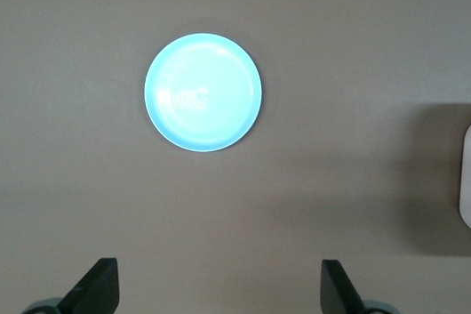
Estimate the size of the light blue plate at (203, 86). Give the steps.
Physical span ≈ 18.5 cm
Opposite edges: (162, 133), (245, 50)
Span in the image = √((245 − 162)² + (133 − 50)²) = 117 px
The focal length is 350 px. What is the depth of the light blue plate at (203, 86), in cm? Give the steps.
Depth = focal length × physical span / span in the image = 350 × 18.5 / 117 = 55.3 cm
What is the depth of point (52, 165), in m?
0.569
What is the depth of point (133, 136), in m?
0.566
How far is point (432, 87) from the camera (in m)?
0.560
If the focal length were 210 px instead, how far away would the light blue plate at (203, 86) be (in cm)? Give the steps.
Depth = focal length × physical span / span in the image = 210 × 18.5 / 117 = 33.2 cm
